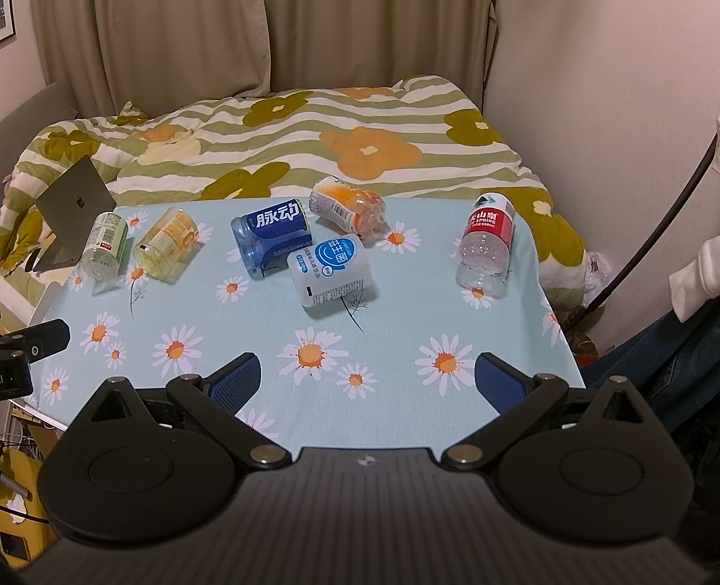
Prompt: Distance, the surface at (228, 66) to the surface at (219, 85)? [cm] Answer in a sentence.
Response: Measured in 3D, the distance from the surface at (228, 66) to the surface at (219, 85) is 10.5 cm.

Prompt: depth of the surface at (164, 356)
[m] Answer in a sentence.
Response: Looking through the camera, the surface at (164, 356) is about 0.316 m away.

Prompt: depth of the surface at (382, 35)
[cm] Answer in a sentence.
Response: The distance from the camera to the surface at (382, 35) is 119.5 cm.

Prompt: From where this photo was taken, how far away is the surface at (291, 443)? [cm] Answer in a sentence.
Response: The camera sees the surface at (291, 443) at a depth of 26.7 cm.

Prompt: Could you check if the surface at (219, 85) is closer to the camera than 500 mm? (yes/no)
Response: No

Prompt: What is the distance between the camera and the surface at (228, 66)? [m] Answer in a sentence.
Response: In camera coordinates, the surface at (228, 66) has a depth of 1.155 m.

